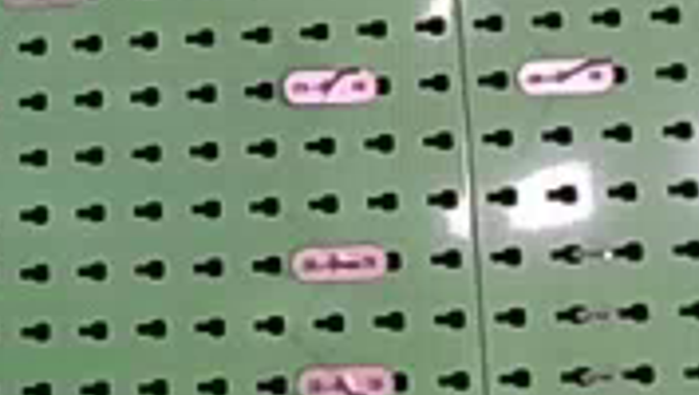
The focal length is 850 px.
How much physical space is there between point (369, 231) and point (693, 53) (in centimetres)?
31.8

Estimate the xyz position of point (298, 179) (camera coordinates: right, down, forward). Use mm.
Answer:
(-46, -16, 740)

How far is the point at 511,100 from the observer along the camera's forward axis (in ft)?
2.507

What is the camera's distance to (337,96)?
750 millimetres

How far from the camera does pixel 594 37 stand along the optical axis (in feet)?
2.546

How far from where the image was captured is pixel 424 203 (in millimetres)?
749

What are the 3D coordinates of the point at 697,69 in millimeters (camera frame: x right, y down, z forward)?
(293, -112, 782)

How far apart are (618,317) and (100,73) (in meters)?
0.494

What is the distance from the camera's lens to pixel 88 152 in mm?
746

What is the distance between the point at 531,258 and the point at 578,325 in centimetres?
6.6

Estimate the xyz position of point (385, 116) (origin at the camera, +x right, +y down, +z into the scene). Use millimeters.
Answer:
(28, -71, 753)

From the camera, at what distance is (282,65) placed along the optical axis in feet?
2.453

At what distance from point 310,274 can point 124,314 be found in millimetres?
162

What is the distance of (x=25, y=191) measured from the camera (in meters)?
0.715

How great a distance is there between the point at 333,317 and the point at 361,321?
0.026 meters

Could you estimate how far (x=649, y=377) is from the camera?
770 millimetres

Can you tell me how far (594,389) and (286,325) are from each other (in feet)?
0.843

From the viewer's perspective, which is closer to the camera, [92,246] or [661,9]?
[92,246]

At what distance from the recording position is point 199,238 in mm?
728
